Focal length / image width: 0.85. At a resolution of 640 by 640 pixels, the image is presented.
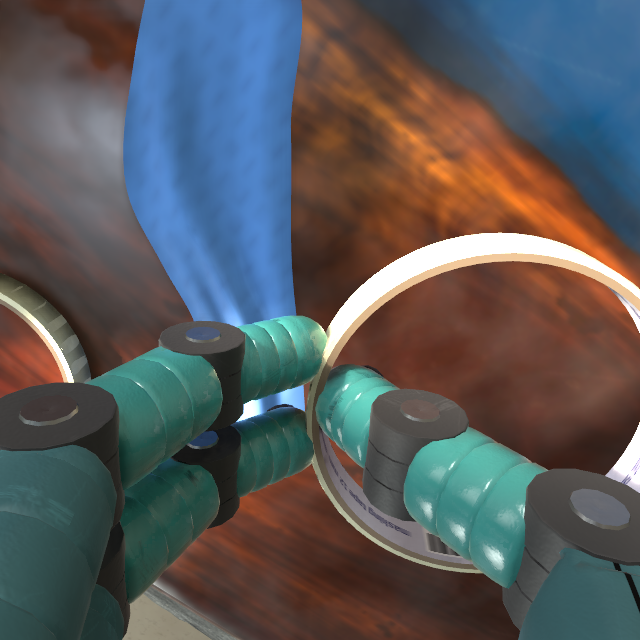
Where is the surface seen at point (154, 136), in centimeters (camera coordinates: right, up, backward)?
(-5.2, 5.8, -17.3)

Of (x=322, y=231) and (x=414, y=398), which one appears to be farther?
(x=322, y=231)

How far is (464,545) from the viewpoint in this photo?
0.290 ft

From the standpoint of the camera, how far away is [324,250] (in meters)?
0.19

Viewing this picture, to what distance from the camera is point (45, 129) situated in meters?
0.18

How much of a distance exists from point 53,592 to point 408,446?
0.06m

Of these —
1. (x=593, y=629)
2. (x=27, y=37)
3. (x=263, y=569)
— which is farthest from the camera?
(x=263, y=569)

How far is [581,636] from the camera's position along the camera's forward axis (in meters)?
0.06

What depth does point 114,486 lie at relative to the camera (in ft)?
0.25

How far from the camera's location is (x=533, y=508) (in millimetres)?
79

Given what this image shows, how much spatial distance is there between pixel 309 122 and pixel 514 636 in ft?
0.77

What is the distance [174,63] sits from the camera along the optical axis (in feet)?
0.54

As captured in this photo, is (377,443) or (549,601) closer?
(549,601)

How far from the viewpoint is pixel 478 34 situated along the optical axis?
16.1 cm

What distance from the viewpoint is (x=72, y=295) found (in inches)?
7.82

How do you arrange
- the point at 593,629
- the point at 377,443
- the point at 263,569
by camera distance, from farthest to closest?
1. the point at 263,569
2. the point at 377,443
3. the point at 593,629

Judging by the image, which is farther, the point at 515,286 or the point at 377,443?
the point at 515,286

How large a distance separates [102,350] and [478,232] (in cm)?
14.2

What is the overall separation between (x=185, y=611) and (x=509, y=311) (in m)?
0.62

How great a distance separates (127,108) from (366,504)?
13.9 centimetres

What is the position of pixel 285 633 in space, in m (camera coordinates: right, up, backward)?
(-0.016, -0.145, -0.253)

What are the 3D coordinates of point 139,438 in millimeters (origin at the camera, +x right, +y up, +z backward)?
(-26, -17, -80)
